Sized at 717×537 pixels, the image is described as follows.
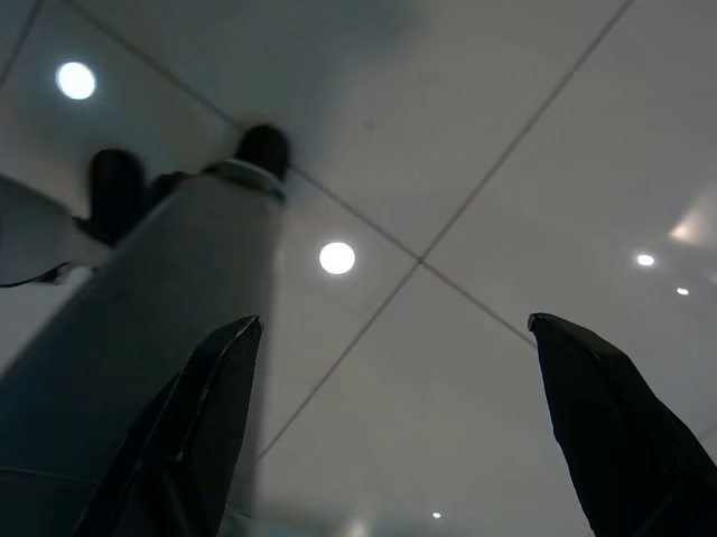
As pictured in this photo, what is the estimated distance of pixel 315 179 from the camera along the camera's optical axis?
2.006ft

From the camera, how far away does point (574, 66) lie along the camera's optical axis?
0.571 m

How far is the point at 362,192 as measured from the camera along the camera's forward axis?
0.622 meters

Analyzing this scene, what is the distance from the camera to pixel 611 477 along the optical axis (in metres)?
0.079

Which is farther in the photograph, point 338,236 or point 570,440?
point 338,236

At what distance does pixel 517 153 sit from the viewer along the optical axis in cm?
60.4

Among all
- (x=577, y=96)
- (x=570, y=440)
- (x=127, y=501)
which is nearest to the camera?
(x=127, y=501)

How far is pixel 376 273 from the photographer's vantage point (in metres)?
0.660

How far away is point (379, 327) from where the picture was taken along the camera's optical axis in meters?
0.685

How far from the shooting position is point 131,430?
0.076 m

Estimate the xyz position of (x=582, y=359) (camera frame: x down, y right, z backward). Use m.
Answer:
(0.019, 0.044, -0.090)

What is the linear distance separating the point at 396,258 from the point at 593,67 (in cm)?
35.2

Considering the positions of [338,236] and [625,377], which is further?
[338,236]

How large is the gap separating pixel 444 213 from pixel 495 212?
7.0 cm

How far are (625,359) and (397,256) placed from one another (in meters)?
0.566

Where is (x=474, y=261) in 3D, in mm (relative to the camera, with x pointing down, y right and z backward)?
(-3, 163, -643)

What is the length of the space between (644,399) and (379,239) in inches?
22.44

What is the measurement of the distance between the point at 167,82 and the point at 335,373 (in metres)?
0.474

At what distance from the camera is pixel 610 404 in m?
0.080

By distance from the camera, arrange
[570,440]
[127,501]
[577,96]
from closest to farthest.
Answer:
[127,501], [570,440], [577,96]

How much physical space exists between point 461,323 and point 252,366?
23.69 inches

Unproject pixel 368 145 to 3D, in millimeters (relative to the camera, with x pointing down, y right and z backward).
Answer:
(-158, 11, -607)
